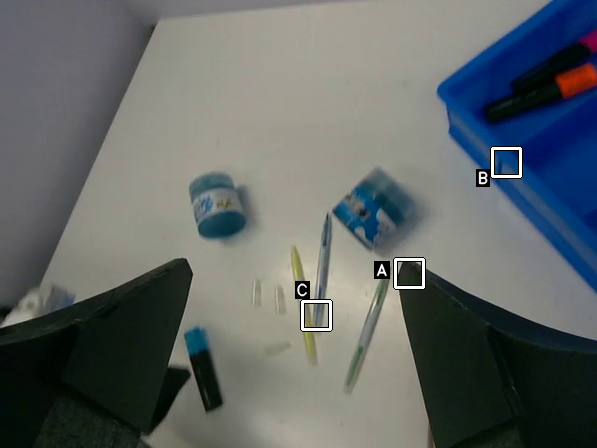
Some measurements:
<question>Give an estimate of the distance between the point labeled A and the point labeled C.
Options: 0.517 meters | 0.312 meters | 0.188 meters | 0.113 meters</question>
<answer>0.312 meters</answer>
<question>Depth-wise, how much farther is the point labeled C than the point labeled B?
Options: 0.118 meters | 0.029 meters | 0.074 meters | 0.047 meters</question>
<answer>0.118 meters</answer>
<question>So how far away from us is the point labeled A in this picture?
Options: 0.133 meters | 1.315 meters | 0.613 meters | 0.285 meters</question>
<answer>0.133 meters</answer>
